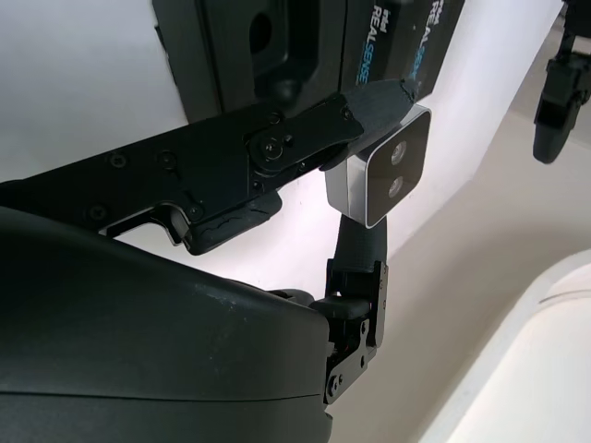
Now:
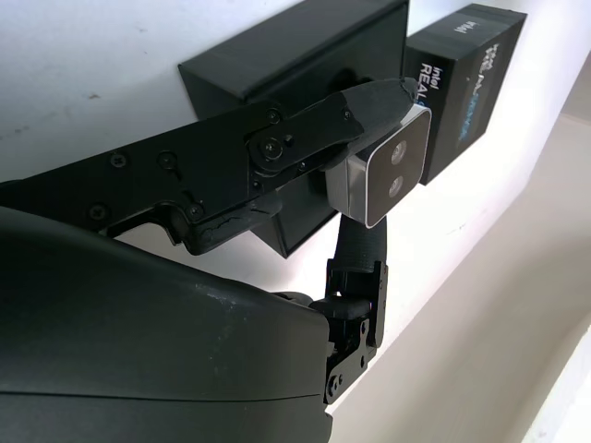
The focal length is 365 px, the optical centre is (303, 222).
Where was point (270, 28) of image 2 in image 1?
out of view
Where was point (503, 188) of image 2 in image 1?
[455, 167]
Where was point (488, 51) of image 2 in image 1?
[434, 4]
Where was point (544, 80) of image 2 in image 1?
[497, 63]
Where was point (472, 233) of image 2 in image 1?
[423, 208]
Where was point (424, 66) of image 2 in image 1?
[375, 9]
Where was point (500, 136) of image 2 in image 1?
[453, 111]
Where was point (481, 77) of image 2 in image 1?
[428, 30]
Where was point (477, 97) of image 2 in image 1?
[424, 49]
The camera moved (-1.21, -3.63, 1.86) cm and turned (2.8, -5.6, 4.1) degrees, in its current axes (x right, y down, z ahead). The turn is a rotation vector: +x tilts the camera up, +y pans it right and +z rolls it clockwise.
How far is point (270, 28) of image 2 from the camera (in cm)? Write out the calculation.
In image 1: out of view, so can't triangulate
Depth ≈ 13.6 cm
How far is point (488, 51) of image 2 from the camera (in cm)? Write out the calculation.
In image 1: (434, 4)
Lens distortion: small
With the camera's turn undone = (434, 4) rotated by (-2.8, 5.6, -4.1) degrees = (456, 10)
Parallax in y = 10 - 51 = -41 px
Pixels from centre = 10 - 222 = -212 px
Depth = (focal length · move down - pixels from centre · move ahead) / parallax = (365 · (-3.63) - (-212) · 1.86) / (-41) = (-1324.95 - (-394.32)) / (-41) = -930.63 / (-41) = 22.7 cm
